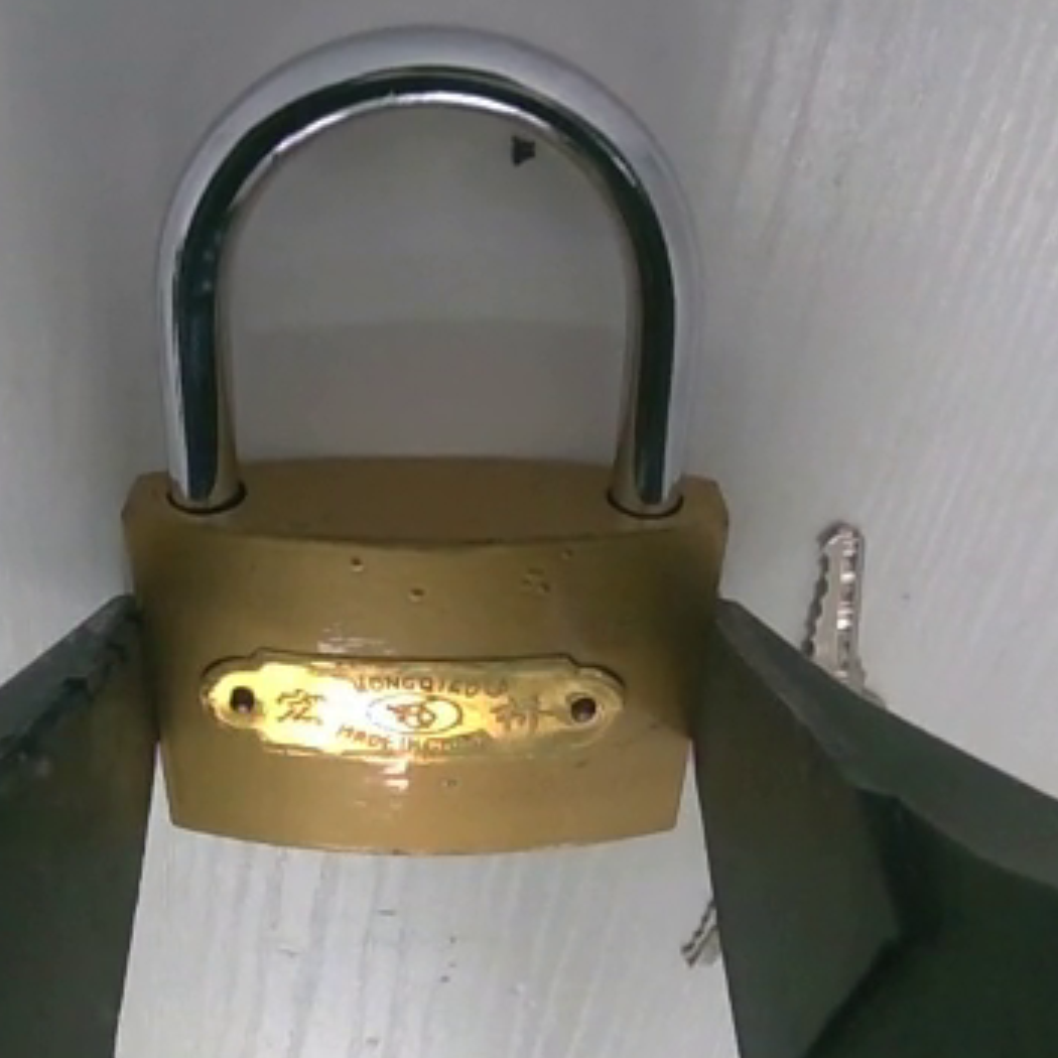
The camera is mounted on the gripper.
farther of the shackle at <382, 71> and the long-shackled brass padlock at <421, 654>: the long-shackled brass padlock
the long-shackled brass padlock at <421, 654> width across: 55 mm
